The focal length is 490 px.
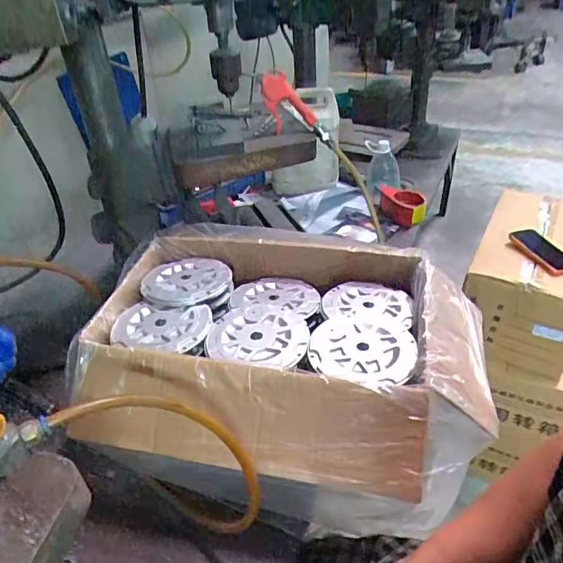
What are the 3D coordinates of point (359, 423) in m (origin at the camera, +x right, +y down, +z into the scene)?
(0.087, 0.158, 0.544)

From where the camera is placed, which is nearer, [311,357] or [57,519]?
[57,519]

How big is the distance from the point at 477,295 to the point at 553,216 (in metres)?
0.315

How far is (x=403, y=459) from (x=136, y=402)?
29.3 centimetres

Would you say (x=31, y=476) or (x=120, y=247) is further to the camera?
(x=120, y=247)

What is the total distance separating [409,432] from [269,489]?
0.176 metres

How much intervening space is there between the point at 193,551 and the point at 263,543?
0.290 ft

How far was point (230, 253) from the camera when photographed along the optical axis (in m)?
0.798

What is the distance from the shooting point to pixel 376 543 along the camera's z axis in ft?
1.920

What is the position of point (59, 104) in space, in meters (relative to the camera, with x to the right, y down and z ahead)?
(-0.597, -0.475, 1.312)

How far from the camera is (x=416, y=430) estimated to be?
53.0 cm

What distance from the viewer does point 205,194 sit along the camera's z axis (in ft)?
3.201

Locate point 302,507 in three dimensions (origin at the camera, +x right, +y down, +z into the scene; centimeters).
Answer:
(2.4, 26.4, 57.2)

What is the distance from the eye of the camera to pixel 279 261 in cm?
78.8

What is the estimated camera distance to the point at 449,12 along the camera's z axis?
155.5cm

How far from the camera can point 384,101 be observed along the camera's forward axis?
5.634 feet

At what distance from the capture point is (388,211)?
1.221 meters

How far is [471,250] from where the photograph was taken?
2165mm

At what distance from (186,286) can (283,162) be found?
301mm

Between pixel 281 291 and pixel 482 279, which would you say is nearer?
pixel 281 291

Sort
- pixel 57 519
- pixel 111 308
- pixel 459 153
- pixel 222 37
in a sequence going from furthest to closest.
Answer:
pixel 459 153 > pixel 222 37 > pixel 111 308 > pixel 57 519

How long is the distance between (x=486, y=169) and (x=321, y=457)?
7.636 feet

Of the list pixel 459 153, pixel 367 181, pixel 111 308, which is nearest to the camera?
pixel 111 308
